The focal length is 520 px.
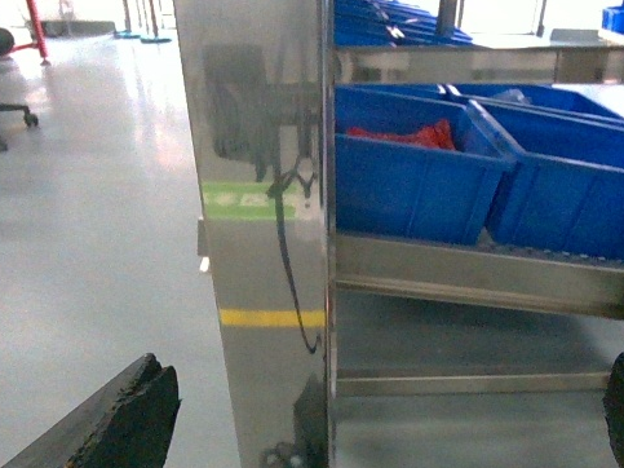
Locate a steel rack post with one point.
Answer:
[261,261]

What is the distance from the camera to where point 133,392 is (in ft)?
0.28

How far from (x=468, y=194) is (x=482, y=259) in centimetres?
11.1

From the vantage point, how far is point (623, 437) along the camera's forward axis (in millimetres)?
89

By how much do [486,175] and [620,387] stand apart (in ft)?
2.60

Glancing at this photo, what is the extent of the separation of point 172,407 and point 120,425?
0.02 m

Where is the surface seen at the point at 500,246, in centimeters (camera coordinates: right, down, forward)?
(33.4, 2.2, 90.3)

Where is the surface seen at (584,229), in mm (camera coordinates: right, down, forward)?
(483, -9, 893)

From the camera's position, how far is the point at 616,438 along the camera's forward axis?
0.09 m

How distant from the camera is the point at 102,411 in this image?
79mm

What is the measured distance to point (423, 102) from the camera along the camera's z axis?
1.10m

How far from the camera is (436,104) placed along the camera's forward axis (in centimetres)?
110.5

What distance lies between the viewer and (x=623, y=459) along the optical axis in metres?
0.09

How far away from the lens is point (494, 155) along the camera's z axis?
0.89 m
